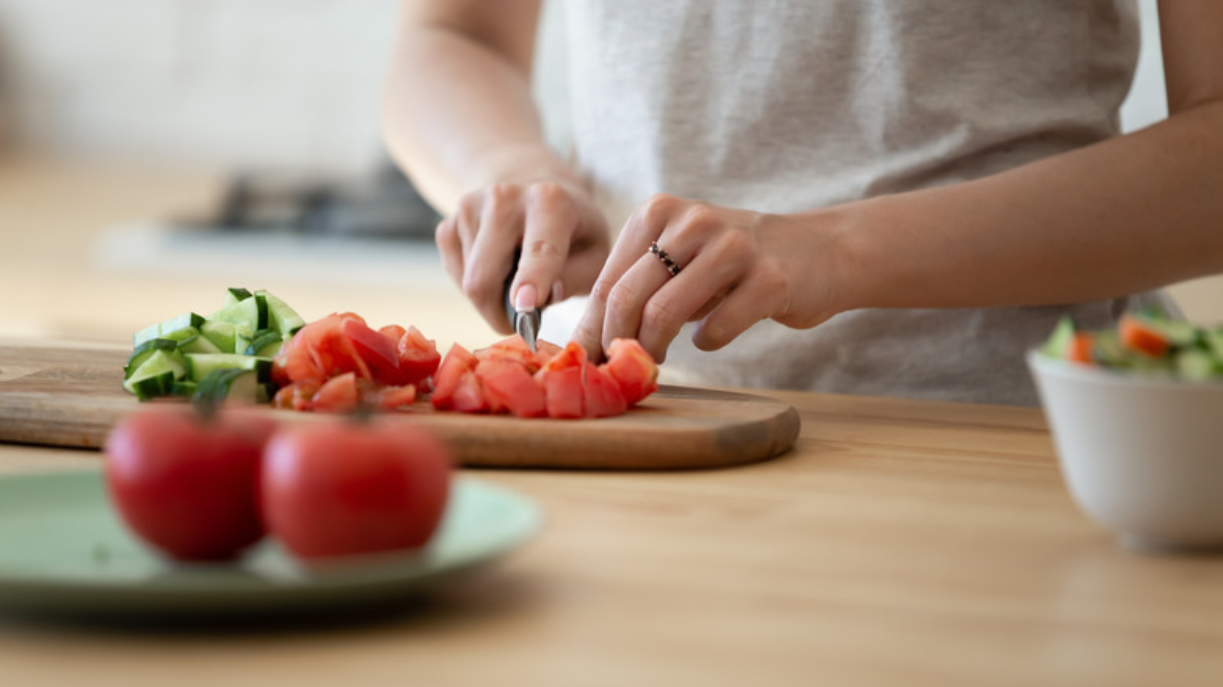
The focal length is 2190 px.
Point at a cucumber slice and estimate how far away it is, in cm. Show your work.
Pixel: (225, 363)
Edge pixels: (185, 364), (270, 366)
Size in the image = sqrt((270 - 185)^2 + (366 - 364)^2) = 85 px
Actual size: about 4.7 cm
Depth = focal length * actual size / size in the image = 2190 * 4.7 / 85 = 121.1 cm
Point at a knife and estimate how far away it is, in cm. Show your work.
Pixel: (518, 316)
Edge pixels: (515, 251), (532, 352)
Size in the image = sqrt((532 - 515)^2 + (352 - 251)^2) = 102 px
Actual size: about 6.1 cm
Depth = focal length * actual size / size in the image = 2190 * 6.1 / 102 = 131.0 cm
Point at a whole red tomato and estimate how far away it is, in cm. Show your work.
Pixel: (355, 487)
Edge pixels: (262, 494), (449, 480)
Size in the image = sqrt((449 - 262)^2 + (494 - 480)^2) = 188 px
Actual size: about 6.9 cm
Depth = focal length * actual size / size in the image = 2190 * 6.9 / 188 = 80.4 cm
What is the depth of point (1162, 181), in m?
1.295
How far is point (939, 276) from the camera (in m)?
1.298
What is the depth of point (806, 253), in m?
1.257
